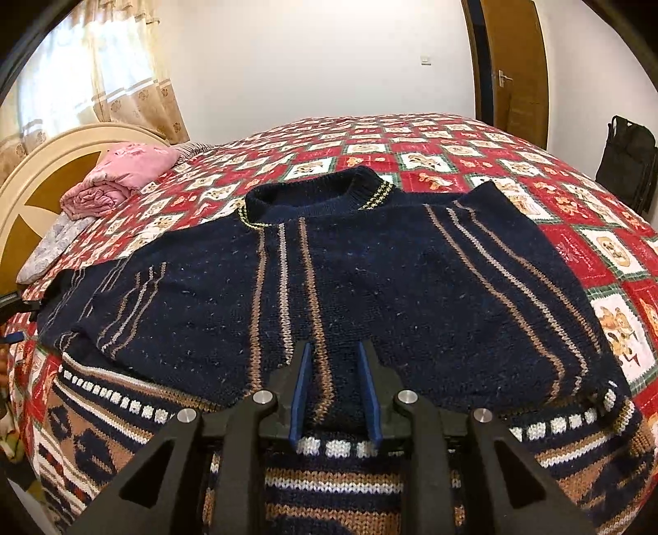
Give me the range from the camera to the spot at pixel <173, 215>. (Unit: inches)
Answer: 15.9 inches
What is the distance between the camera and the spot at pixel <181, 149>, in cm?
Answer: 117.4 centimetres
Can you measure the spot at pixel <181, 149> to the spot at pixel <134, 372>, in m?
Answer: 1.568 metres
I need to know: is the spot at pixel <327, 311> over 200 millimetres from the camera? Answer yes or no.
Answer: no
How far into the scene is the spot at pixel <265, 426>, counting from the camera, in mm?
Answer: 63 millimetres
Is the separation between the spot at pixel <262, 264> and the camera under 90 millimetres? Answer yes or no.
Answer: no
